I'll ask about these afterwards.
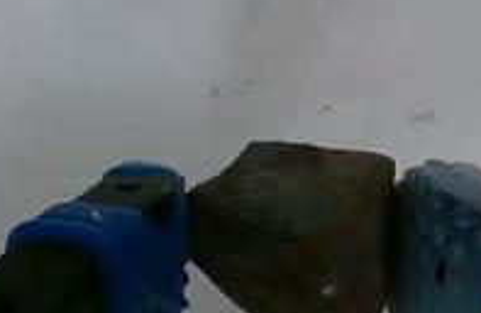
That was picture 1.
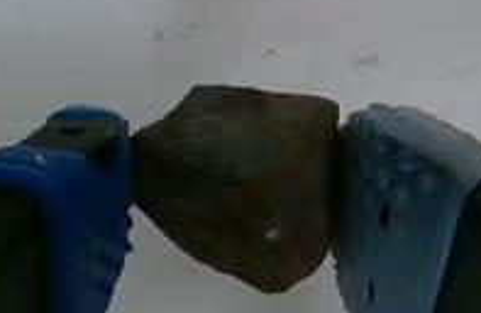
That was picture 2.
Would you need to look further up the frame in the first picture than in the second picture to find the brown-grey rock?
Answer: No.
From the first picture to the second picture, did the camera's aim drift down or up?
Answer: Down.
